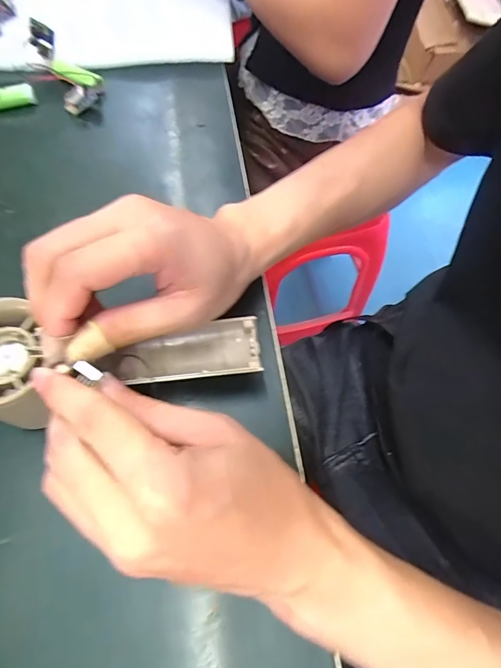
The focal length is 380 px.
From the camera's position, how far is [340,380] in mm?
407

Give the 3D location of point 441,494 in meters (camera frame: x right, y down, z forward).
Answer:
(0.161, 0.135, 0.319)

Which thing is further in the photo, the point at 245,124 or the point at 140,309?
the point at 245,124

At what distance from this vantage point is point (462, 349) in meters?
0.347

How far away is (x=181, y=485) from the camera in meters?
0.132

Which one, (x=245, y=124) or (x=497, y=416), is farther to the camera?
(x=245, y=124)

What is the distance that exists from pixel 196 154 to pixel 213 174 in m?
0.028

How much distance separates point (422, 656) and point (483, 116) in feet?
1.130

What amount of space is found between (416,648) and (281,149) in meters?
0.581

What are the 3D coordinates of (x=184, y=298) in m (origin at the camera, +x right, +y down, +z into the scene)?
(-0.033, -0.018, 0.187)

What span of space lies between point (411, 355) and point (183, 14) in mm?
539

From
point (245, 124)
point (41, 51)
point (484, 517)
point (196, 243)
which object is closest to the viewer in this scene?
point (196, 243)

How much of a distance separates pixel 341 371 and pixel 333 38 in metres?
0.334

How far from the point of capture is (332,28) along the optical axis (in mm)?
362

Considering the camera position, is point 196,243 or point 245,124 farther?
point 245,124

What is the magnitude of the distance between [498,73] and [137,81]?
30.6 centimetres

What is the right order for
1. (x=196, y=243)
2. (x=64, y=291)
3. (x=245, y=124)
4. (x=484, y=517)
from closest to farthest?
1. (x=64, y=291)
2. (x=196, y=243)
3. (x=484, y=517)
4. (x=245, y=124)

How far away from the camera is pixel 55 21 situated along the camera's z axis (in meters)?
0.460

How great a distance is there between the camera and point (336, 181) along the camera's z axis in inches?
11.13

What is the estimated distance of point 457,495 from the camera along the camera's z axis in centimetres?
31.4

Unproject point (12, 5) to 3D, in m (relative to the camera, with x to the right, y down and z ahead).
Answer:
(-0.249, -0.343, 0.393)

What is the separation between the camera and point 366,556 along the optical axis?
0.537 ft

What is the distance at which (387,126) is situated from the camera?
31.9cm
